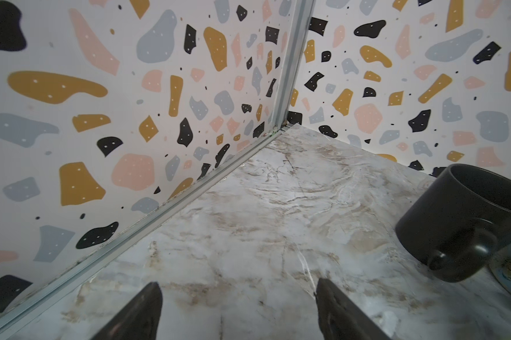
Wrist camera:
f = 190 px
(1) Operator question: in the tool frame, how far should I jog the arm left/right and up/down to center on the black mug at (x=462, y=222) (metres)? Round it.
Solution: 0.23 metres to the right, 0.04 metres down.
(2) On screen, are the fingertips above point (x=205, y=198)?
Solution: No.
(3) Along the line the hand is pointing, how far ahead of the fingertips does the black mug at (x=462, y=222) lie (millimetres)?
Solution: 98 millimetres.
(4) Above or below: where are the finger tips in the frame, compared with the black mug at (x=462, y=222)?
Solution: Below.
